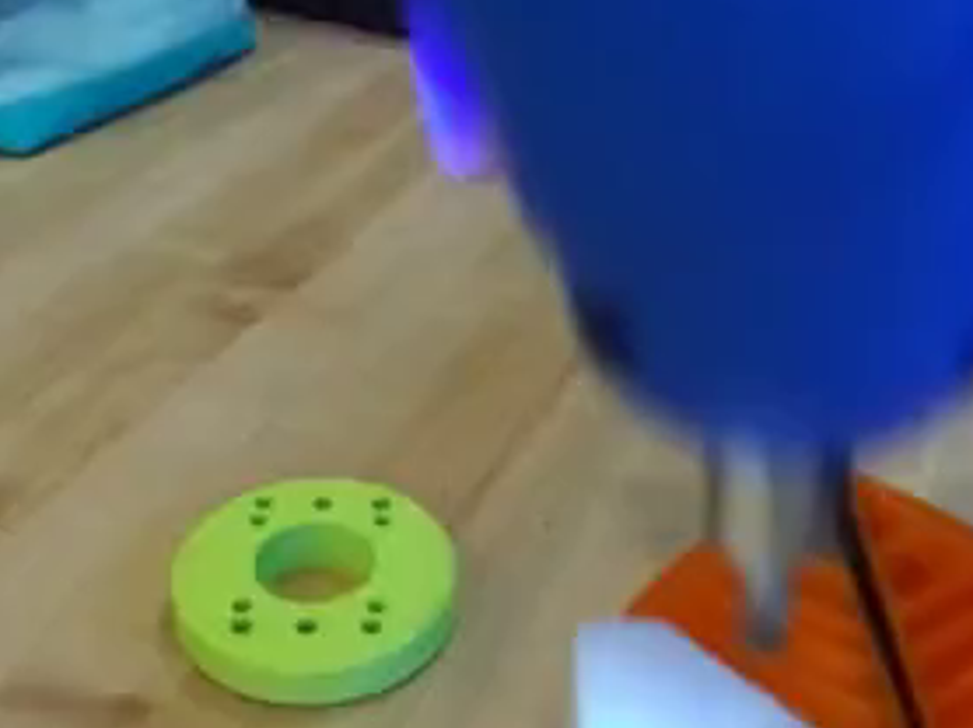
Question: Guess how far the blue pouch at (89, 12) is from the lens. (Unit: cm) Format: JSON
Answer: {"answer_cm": 68.7}

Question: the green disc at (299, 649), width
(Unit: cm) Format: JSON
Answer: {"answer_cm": 8.5}

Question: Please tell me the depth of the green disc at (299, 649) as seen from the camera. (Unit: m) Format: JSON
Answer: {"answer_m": 0.369}

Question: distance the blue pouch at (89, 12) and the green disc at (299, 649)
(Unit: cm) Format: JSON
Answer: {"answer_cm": 46.7}

